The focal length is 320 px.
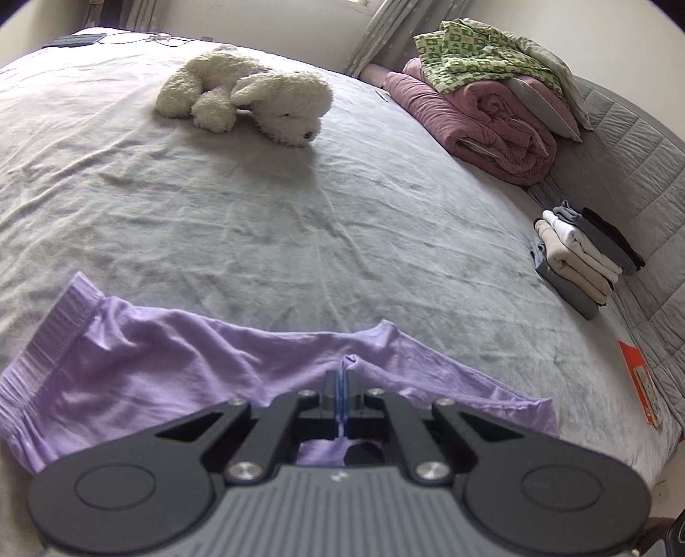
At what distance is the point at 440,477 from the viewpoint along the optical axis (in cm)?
5.7

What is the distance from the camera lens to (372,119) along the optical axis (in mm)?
778

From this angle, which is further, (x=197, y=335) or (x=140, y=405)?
(x=197, y=335)

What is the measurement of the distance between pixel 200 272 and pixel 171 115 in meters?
0.321

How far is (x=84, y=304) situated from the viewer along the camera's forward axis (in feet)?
0.466

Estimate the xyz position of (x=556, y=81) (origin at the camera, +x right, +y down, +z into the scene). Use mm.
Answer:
(756, -763, 710)

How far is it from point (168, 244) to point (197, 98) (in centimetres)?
29.9

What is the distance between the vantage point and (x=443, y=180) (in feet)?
2.096

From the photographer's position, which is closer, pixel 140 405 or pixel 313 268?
pixel 140 405

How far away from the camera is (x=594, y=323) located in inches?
22.02

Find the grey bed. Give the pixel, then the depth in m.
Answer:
[300, 206], 0.343 m

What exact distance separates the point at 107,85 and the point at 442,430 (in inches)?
28.79

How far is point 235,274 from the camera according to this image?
243 millimetres

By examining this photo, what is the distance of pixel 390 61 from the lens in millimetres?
1820

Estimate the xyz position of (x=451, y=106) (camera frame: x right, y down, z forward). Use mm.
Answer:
(374, -645, 867)

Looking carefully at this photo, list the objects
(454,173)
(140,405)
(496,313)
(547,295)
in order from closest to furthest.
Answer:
(140,405) < (496,313) < (547,295) < (454,173)

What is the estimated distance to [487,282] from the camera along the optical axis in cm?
42.1
